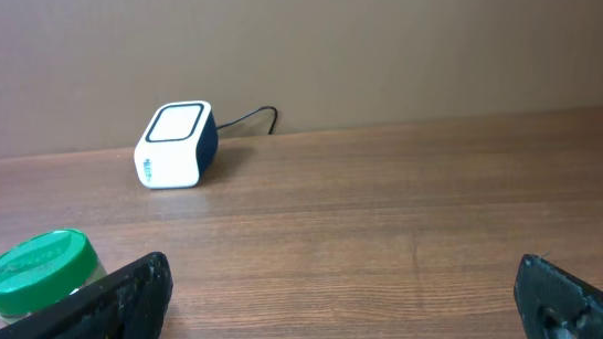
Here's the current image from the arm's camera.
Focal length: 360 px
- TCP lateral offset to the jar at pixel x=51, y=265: left: 21.0 cm
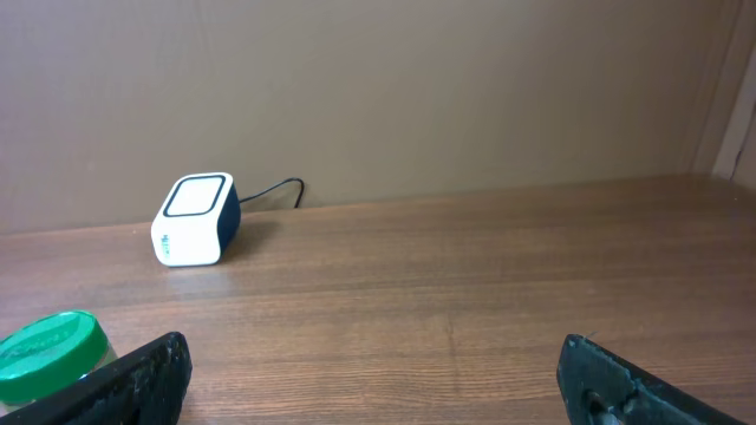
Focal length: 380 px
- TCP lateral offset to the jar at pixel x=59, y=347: left: 21.2 cm
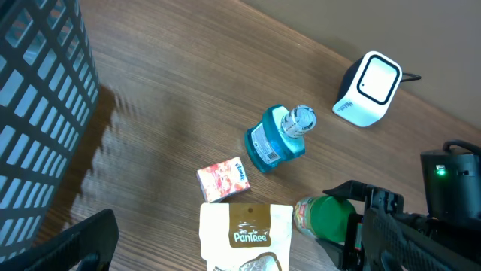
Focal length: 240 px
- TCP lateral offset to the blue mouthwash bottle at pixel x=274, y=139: right: 4.5 cm
